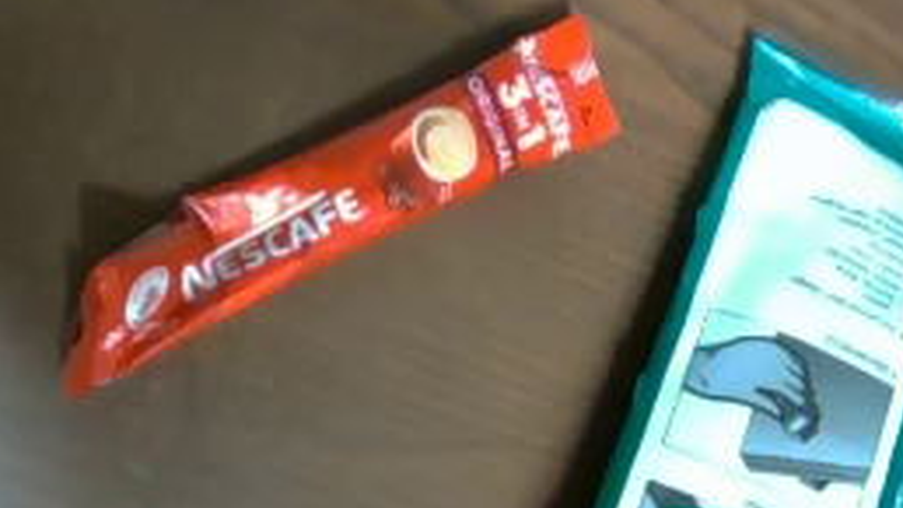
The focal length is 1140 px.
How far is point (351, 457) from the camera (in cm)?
28.1
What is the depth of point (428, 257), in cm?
29.0
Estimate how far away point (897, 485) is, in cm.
28.0
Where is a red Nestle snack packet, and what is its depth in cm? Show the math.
Location: (253, 232)
Edge pixels: (301, 154), (349, 255)
Size in the image = √((349 - 301)² + (255 - 154)²) = 112 px
True size ≈ 2.6 cm
Distance from the camera = focal length · true size / size in the image = 1140 · 2.6 / 112 = 26.5 cm
